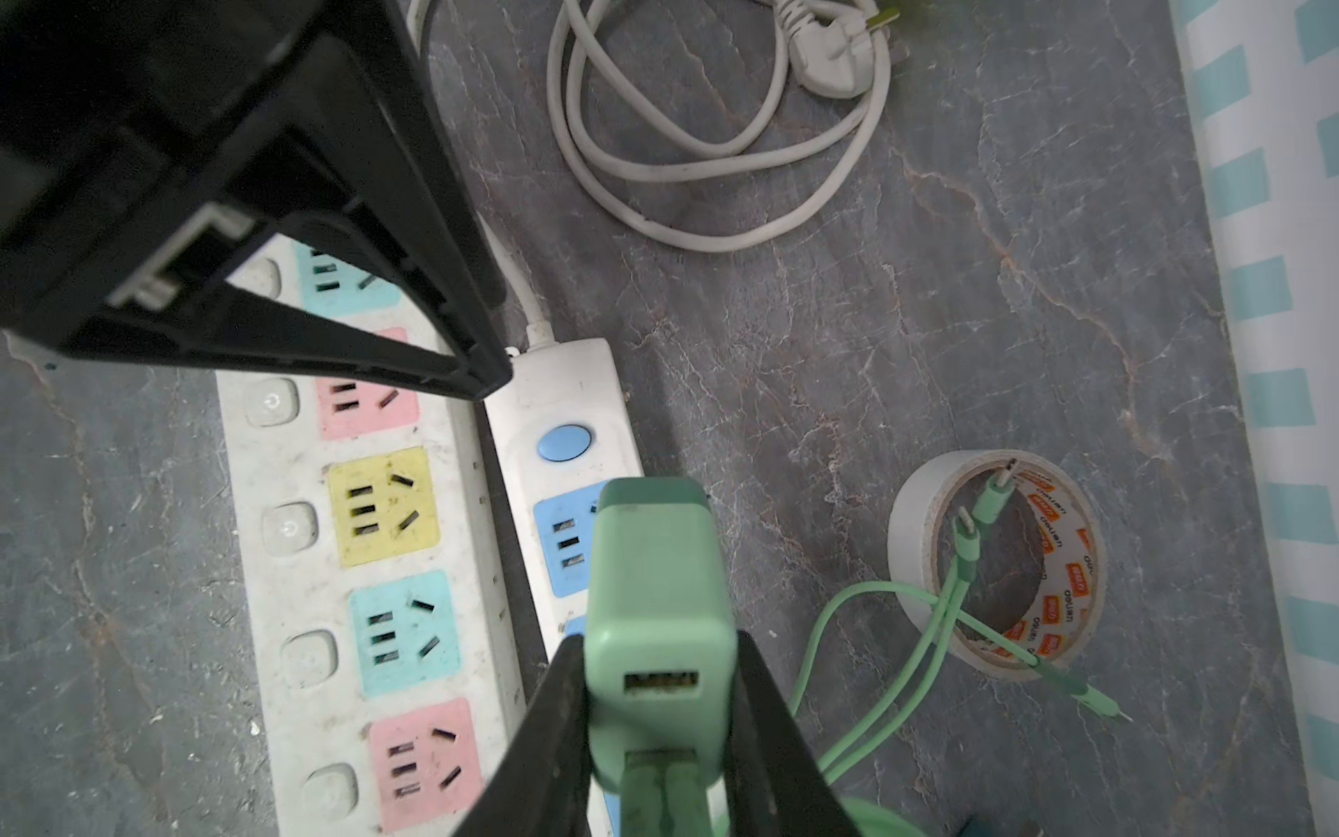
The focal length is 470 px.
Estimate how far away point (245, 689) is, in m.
0.183
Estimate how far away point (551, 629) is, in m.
0.171
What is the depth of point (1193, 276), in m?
0.258
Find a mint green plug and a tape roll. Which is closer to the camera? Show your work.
Mint green plug: pixel (662, 640), depth ≈ 8.2 cm
Tape roll: pixel (1057, 626), depth ≈ 21.2 cm
Comparison: 8.2 < 21.2
Closer: mint green plug
